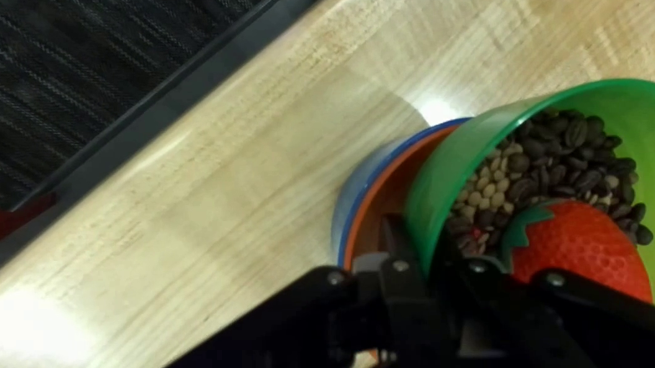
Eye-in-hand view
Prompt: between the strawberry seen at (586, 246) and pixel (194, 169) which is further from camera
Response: It's pixel (194, 169).

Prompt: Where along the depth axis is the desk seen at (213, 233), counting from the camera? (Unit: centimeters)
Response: Approximately 21.2 cm.

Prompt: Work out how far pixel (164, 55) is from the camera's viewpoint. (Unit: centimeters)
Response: Roughly 103.4 cm from the viewpoint.

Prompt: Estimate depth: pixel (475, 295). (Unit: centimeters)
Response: Pixel (475, 295) sits about 11.2 cm away.

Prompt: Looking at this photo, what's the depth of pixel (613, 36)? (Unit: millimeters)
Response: Around 258 mm.

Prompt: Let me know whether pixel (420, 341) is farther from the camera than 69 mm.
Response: Yes.

